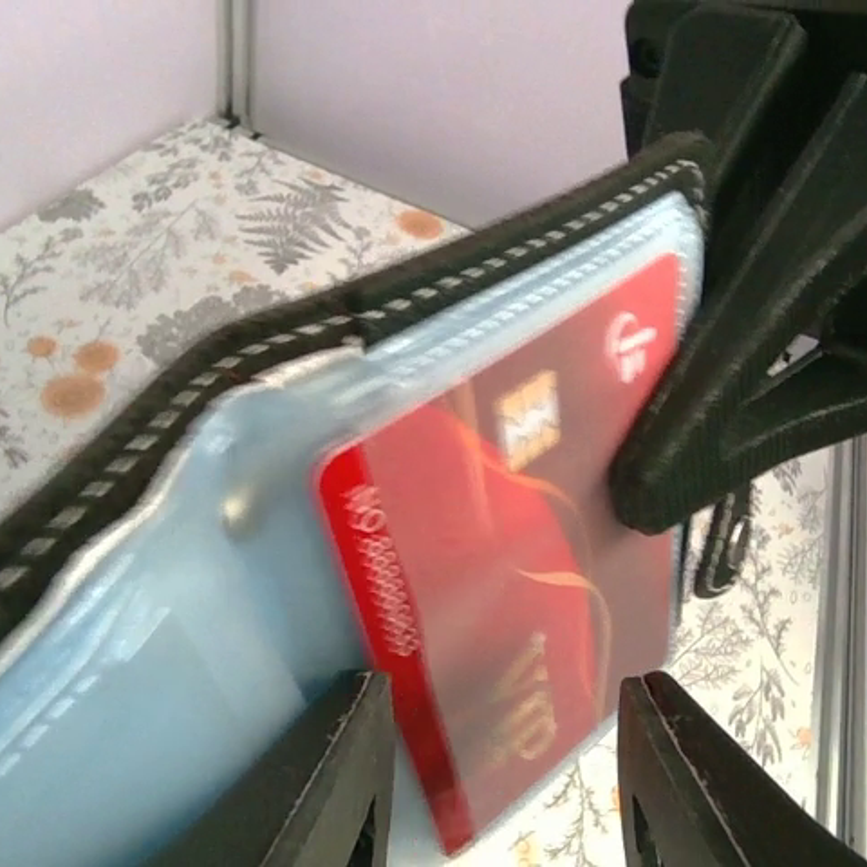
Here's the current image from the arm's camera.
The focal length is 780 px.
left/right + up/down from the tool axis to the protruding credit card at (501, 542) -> Shift 1 mm left and 21 mm up.
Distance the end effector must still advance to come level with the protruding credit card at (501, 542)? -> 6 mm or so.
